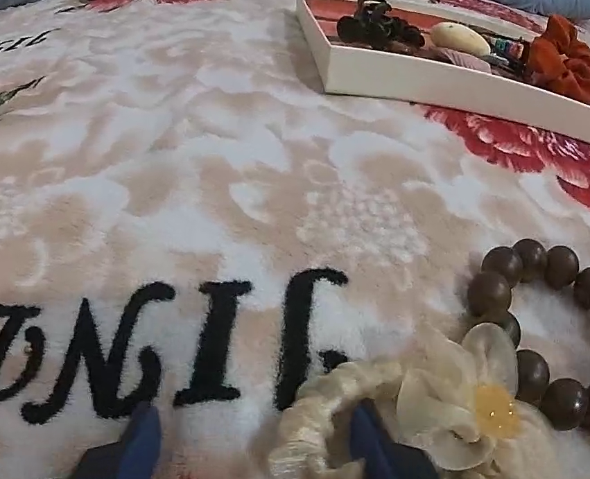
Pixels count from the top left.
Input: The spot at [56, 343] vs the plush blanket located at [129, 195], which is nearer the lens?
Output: spot at [56, 343]
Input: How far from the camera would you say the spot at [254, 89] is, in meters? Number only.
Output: 0.273
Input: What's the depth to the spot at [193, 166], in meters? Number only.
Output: 0.207
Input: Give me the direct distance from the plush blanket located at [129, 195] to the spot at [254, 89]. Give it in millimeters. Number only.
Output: 125
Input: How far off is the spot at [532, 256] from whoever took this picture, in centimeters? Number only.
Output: 17.7
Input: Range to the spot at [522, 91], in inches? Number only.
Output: 10.9
